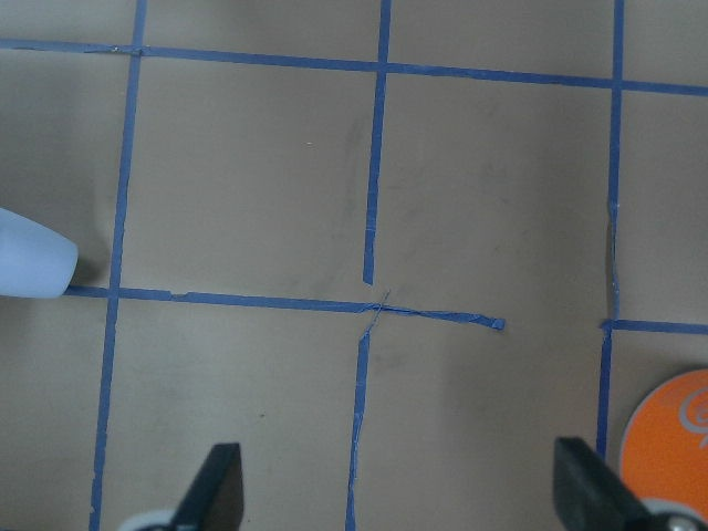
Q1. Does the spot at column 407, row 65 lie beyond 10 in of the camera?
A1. Yes.

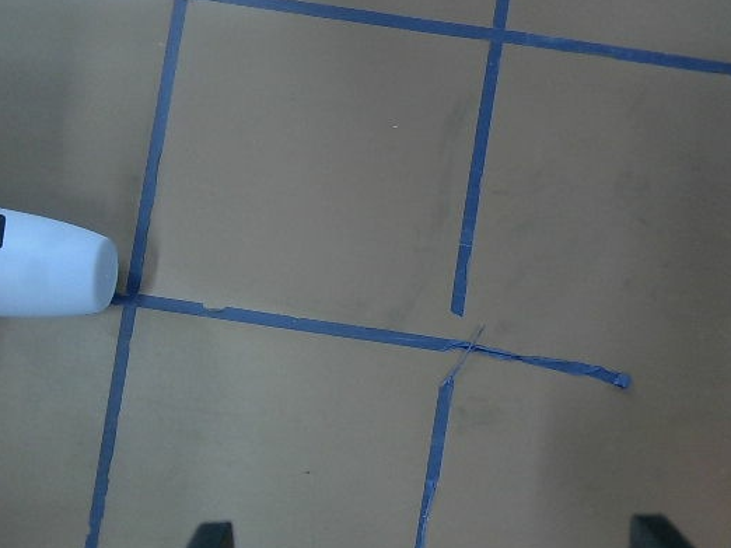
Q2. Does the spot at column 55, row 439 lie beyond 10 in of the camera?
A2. Yes.

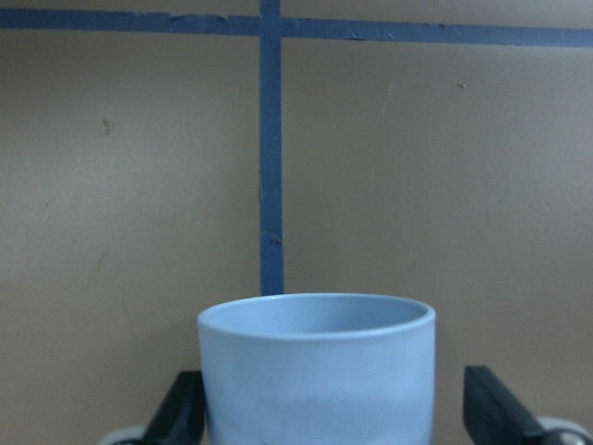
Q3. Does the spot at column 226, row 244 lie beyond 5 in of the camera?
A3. Yes.

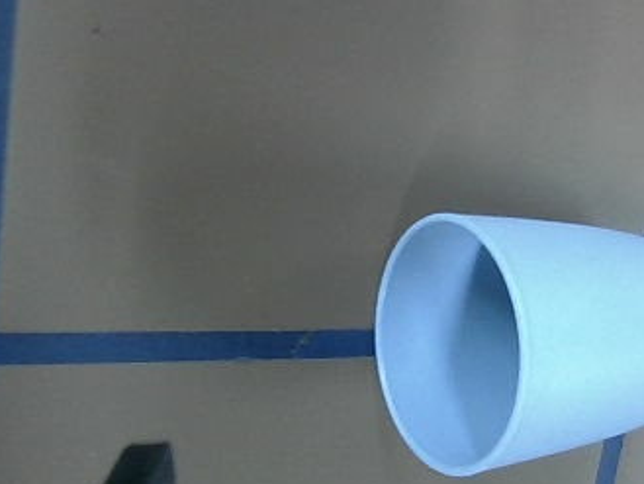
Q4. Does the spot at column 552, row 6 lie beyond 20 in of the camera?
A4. No.

